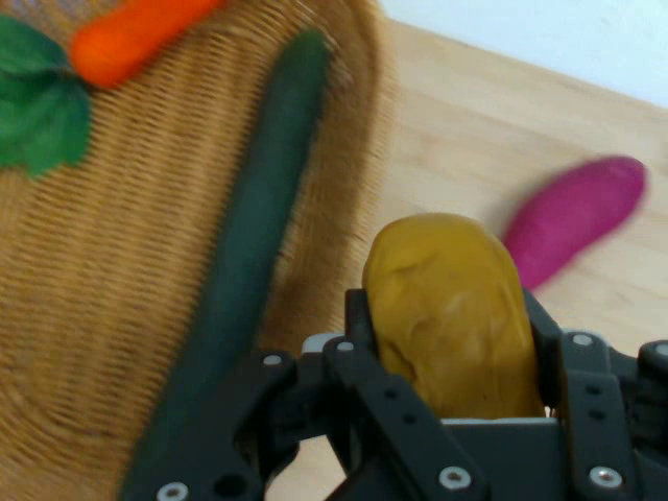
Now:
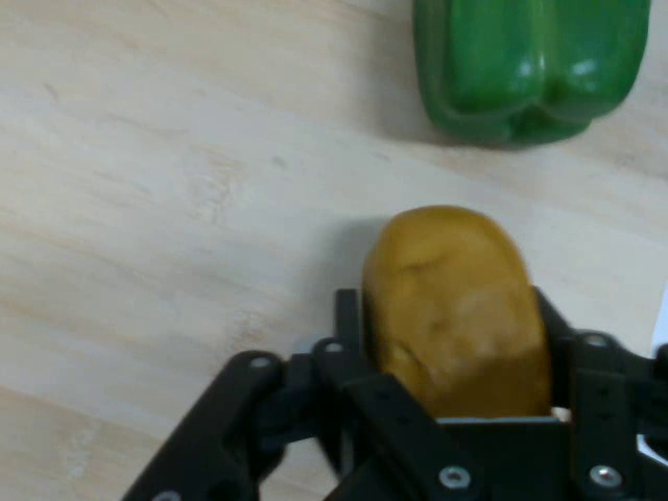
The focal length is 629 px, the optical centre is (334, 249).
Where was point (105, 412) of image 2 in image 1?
out of view
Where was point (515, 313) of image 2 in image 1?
moved
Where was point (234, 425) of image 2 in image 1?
on the gripper
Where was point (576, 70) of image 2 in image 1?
out of view
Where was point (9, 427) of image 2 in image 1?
out of view
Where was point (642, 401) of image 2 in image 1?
moved
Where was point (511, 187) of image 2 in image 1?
out of view
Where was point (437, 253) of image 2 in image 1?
moved
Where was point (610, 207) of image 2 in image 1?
out of view
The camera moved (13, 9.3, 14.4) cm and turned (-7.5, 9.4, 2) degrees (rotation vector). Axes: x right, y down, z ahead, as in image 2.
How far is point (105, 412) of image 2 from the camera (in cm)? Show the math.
Same point in image 1: out of view, so can't triangulate
Estimated depth ≈ 20.0 cm
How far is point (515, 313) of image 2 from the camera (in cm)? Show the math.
Same point in image 1: it moved, so can't triangulate
Estimated depth ≈ 16.1 cm
